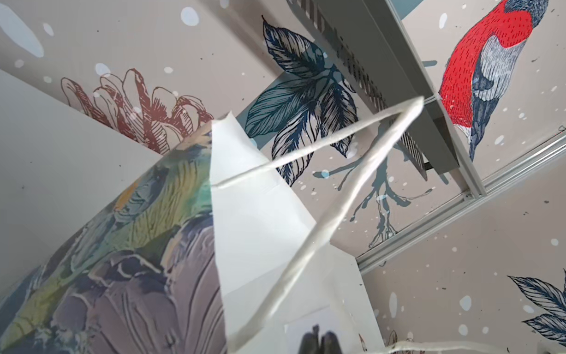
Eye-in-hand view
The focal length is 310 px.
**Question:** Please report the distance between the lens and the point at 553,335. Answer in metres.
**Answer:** The camera is 0.622 m from the point at 553,335.

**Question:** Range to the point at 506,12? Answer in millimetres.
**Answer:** Maybe 502 mm.

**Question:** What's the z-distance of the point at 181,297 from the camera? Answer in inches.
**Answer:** 4.7 in from the camera.

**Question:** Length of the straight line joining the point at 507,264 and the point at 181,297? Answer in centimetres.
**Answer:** Close to 87.6 cm.

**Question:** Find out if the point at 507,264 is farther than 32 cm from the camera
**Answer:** Yes

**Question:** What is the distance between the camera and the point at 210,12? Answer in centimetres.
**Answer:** That's 43.4 cm.

